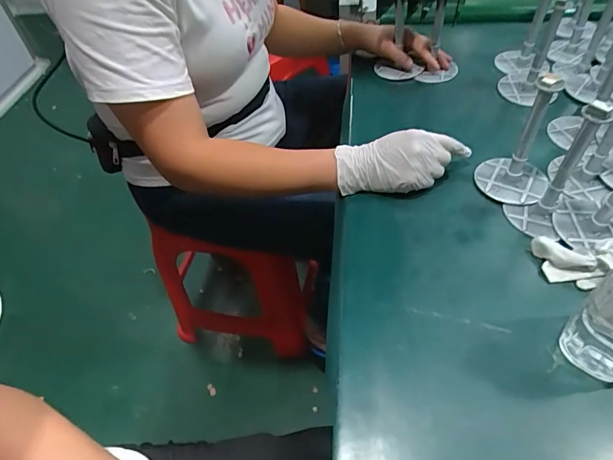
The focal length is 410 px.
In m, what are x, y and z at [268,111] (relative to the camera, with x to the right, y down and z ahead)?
(-0.069, -0.218, 0.761)

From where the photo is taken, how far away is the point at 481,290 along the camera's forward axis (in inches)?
18.18

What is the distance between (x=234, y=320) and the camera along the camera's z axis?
1111 millimetres

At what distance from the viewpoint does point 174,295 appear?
110.1cm

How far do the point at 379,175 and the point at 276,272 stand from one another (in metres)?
0.433

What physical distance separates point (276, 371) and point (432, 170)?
0.837 m

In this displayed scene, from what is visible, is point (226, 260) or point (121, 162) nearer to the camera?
point (121, 162)

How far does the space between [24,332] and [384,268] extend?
4.102 feet

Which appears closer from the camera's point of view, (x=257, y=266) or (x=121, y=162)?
(x=121, y=162)

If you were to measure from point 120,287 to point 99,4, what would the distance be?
108.9 cm

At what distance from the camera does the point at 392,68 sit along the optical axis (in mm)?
783

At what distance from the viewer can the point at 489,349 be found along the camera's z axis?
0.414 metres

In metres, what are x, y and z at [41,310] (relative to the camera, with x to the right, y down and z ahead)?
(-0.833, 0.252, 1.320)

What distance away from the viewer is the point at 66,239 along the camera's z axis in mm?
1944

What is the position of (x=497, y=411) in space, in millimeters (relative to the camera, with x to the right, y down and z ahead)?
(175, 166, 380)

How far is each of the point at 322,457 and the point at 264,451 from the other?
0.075 metres

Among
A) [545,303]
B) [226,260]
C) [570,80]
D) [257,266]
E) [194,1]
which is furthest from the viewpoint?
[226,260]

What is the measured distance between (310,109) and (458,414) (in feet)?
2.088

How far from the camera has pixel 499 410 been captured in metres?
0.381

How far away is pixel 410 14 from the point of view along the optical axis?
0.774 metres

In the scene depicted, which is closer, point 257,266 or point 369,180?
point 369,180

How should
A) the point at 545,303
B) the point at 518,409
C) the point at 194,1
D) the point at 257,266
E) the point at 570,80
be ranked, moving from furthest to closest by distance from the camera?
the point at 257,266 > the point at 570,80 > the point at 194,1 > the point at 545,303 > the point at 518,409

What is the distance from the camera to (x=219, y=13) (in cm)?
55.1
